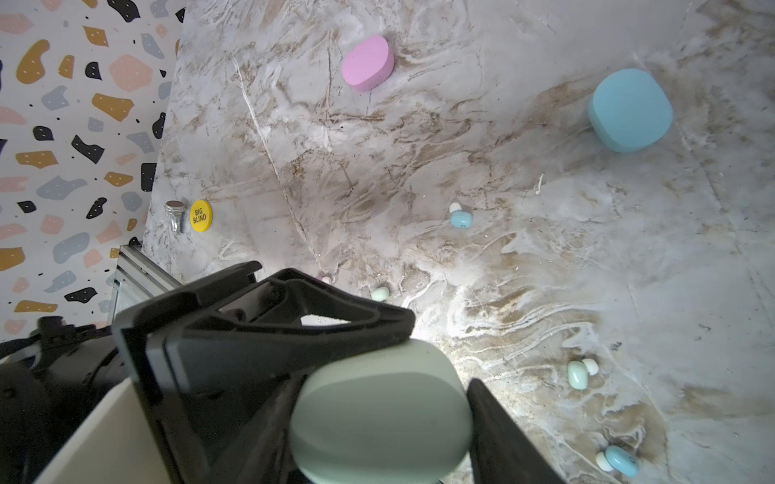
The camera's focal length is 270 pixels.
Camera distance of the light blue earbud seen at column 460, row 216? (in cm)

27.1 centimeters

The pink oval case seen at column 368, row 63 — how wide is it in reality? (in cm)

5.9 centimeters

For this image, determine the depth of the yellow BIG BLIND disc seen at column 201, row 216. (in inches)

17.7 inches

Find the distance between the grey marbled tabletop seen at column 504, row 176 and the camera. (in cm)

26.6 centimeters

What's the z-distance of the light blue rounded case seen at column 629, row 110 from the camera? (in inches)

8.2 inches

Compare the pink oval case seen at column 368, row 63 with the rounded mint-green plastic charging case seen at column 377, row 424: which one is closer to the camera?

the rounded mint-green plastic charging case

